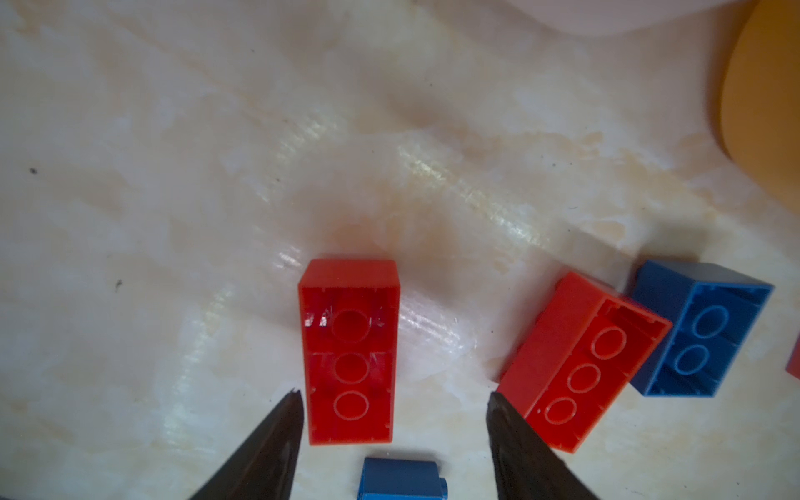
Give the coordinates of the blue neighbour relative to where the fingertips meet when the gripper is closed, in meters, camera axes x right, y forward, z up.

(0.118, 0.013, 0.020)

